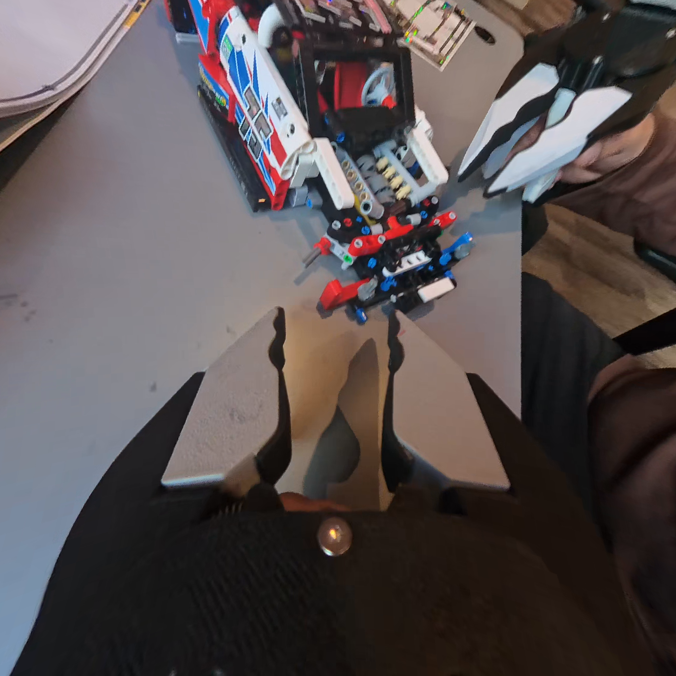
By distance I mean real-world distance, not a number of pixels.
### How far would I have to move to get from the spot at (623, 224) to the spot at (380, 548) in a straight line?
43.1 centimetres

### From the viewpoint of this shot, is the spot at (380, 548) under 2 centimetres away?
no

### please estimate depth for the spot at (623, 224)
30.9 centimetres

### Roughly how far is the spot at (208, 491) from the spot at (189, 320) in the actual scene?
10.6 centimetres

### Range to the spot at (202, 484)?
6.2 centimetres

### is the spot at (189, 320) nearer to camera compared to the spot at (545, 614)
no

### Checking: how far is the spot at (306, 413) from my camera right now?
14.8 centimetres

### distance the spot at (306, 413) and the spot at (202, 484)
8.8 centimetres

